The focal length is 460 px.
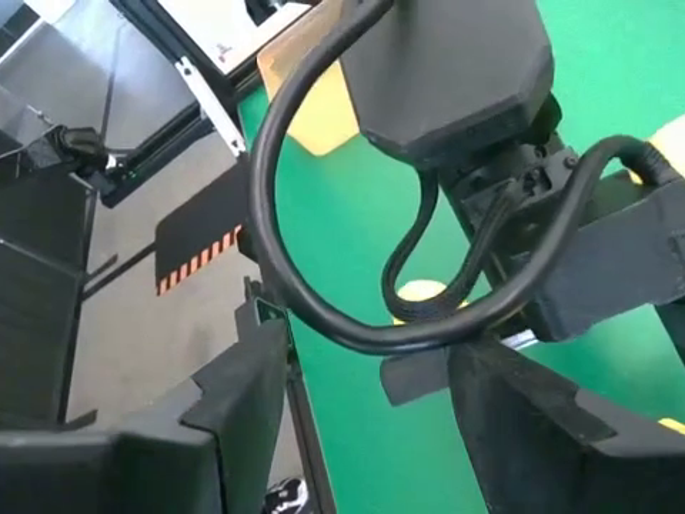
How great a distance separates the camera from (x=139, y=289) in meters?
2.149

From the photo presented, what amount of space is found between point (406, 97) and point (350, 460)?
0.282m

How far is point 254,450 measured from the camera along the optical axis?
0.073 meters

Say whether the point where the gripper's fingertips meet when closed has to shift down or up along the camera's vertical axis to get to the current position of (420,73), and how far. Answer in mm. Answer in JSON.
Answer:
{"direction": "up", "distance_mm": 74}

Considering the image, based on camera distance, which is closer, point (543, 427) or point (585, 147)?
point (543, 427)

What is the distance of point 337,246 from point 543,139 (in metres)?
0.278

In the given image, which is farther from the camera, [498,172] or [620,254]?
[498,172]

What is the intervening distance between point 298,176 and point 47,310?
2.188 meters

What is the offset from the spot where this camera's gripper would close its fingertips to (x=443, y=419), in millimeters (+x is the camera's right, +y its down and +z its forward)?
(64, 93, 214)

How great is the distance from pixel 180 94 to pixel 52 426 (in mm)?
1910

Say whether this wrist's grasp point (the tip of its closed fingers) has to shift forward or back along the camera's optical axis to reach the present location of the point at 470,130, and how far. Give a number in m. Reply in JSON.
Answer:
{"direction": "forward", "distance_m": 0.027}

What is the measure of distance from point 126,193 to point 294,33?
1.280 ft

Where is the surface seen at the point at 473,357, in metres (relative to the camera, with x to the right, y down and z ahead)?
(0.025, 0.019, 0.090)

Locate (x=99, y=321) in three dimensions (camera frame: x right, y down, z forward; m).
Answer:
(-1.184, 0.315, 2.196)

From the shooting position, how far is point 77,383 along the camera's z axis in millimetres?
2043

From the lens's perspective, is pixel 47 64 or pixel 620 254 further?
pixel 47 64

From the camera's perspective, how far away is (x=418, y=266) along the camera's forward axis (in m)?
0.396

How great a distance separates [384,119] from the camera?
146mm

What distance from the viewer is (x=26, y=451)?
0.034m

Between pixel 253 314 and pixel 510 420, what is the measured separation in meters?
0.344

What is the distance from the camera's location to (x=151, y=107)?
2869 mm

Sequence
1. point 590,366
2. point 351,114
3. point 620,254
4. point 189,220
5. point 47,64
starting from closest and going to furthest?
point 620,254
point 590,366
point 351,114
point 189,220
point 47,64

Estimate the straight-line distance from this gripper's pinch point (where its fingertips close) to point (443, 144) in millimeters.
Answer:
66

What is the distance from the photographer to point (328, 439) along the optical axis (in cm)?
35.9

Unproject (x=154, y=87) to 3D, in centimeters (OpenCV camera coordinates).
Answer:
(-124.7, -112.4, 302.0)

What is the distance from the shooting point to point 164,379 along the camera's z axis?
5.755 feet

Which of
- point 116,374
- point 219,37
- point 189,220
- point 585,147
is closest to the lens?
point 585,147
